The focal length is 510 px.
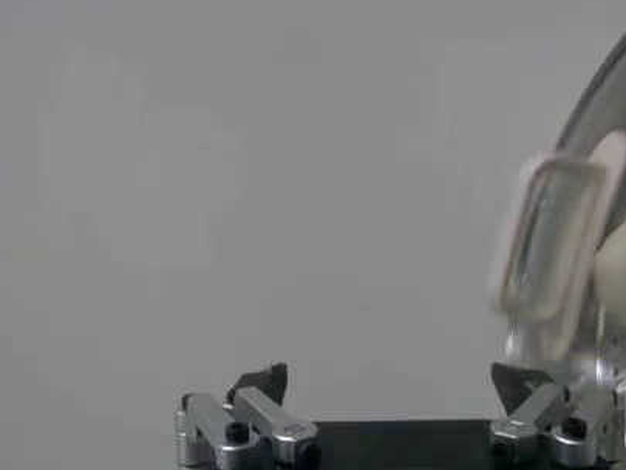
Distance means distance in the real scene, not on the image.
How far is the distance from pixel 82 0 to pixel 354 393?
0.53 metres

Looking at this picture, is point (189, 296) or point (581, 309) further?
point (189, 296)

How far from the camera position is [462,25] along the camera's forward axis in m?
0.57

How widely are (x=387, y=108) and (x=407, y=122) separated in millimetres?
28

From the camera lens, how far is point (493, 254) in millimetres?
581

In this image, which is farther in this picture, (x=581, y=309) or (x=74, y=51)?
(x=74, y=51)

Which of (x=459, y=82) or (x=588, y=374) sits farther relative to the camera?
(x=459, y=82)

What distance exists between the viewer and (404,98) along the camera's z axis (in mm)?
580

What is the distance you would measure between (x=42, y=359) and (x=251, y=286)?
25.1 centimetres

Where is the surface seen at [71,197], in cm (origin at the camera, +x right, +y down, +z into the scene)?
(-26.7, -4.1, 59.5)

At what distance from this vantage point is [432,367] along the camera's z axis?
1.926 feet

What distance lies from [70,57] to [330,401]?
48.3 centimetres

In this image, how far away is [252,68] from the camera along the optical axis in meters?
0.58

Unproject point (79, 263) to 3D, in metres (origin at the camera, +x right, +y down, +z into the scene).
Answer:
(-0.261, 0.033, 0.598)

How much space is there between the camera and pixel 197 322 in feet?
1.96

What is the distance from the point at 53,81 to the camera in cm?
59.2

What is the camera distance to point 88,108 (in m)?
0.59

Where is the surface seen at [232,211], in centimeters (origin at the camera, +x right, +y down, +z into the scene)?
(-9.0, -2.7, 59.0)

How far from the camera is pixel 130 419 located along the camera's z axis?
23.77 inches

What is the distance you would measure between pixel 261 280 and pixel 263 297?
0.02 meters

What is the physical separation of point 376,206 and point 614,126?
0.951 ft
